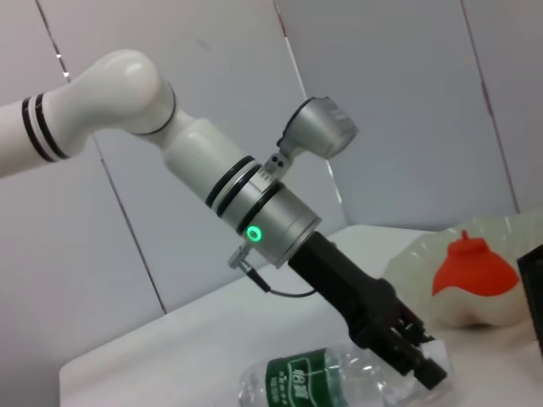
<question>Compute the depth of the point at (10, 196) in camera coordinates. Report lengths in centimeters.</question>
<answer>About 81.6 centimeters.</answer>
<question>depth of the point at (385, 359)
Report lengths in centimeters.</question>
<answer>About 39.6 centimeters.</answer>
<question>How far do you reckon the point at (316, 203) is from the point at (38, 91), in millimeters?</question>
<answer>About 532 millimeters.</answer>
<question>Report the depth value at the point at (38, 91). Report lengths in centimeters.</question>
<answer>About 82.4 centimeters.</answer>
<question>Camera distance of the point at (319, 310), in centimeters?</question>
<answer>About 68.6 centimeters.</answer>
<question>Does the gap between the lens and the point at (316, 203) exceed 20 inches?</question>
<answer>Yes.</answer>
